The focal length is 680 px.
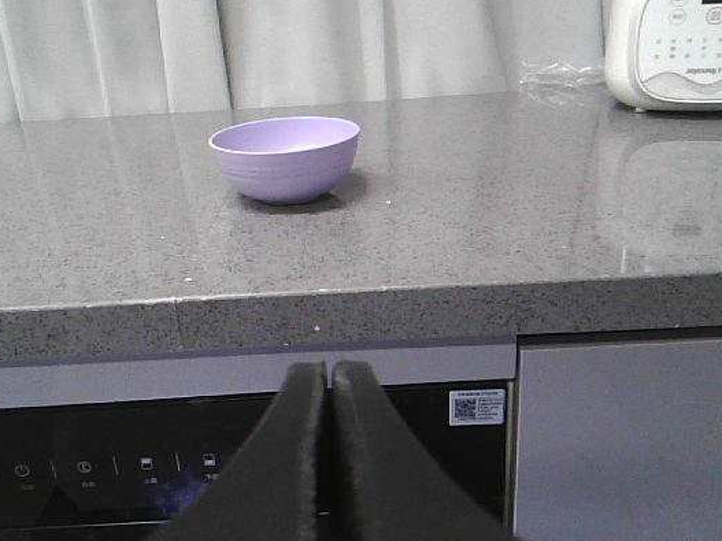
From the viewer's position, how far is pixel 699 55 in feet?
2.433

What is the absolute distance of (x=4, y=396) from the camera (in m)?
0.479

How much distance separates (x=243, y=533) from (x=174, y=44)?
100.2 centimetres

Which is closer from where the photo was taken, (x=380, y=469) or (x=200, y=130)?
(x=380, y=469)

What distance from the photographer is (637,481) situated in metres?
0.522

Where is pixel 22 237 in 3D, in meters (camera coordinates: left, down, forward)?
(0.278, -0.027, 0.552)

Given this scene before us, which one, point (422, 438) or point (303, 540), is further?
point (422, 438)

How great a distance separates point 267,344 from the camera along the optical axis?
17.67 inches

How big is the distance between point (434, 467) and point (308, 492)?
0.017 meters

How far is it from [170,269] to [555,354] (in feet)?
0.895

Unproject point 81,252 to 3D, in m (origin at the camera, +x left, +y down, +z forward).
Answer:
(0.213, -0.014, 0.514)

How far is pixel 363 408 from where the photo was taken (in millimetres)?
99

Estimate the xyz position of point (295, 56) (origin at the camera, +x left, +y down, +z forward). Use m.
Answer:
(0.097, -0.316, 0.995)

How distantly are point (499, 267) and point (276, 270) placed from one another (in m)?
0.150

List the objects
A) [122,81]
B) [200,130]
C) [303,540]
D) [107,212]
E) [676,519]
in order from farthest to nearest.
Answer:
1. [122,81]
2. [200,130]
3. [107,212]
4. [676,519]
5. [303,540]

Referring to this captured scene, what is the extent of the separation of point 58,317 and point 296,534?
1.353 feet

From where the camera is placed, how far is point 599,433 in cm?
50.3

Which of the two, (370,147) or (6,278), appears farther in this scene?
(370,147)

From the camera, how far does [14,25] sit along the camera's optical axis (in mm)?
950

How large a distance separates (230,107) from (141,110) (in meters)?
0.135

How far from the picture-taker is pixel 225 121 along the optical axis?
0.939m

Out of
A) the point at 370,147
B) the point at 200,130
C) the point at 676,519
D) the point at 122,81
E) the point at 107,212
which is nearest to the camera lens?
the point at 676,519

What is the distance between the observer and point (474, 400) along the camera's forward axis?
1.626 ft
